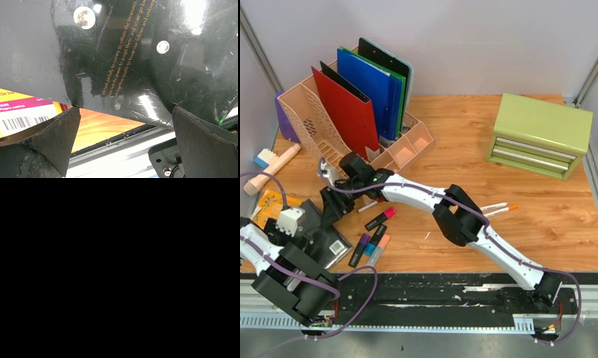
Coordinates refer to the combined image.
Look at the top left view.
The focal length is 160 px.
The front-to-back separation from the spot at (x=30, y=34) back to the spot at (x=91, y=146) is 9.8 centimeters.
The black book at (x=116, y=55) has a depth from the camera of 12.2 centimeters.
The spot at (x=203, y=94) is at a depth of 14.0 centimeters.
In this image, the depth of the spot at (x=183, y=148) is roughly 11.7 centimeters.
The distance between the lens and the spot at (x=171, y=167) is 20.3 centimeters.
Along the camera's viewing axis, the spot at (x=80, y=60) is 12.2 centimeters out.
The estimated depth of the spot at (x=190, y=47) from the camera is 12.1 centimeters.
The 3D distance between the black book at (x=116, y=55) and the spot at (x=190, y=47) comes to 5.7 centimeters.
